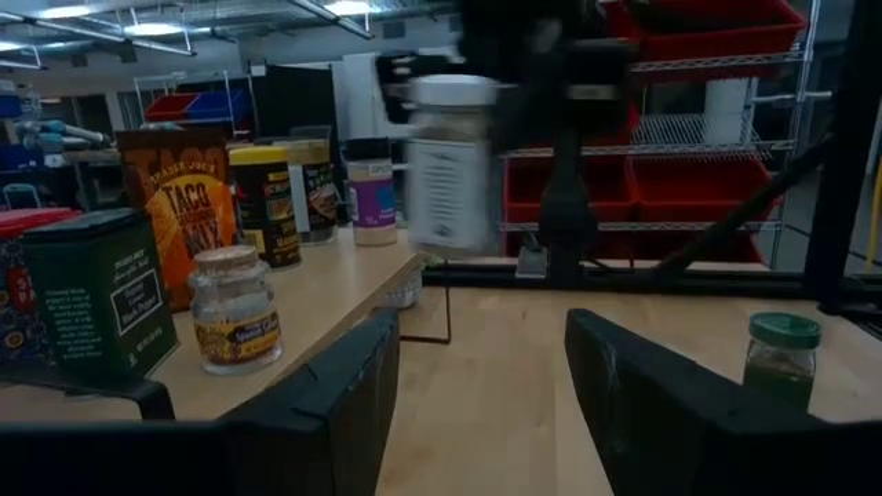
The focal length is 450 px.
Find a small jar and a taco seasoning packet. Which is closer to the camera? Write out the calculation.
Small jar: pixel (455, 97), depth ≈ 24.8 cm
Taco seasoning packet: pixel (175, 166), depth ≈ 27.5 cm
Compare the depths: 24.8 < 27.5
Closer to the camera: small jar
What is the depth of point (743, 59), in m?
1.715
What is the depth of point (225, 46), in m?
4.890
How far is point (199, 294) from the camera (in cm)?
21.1
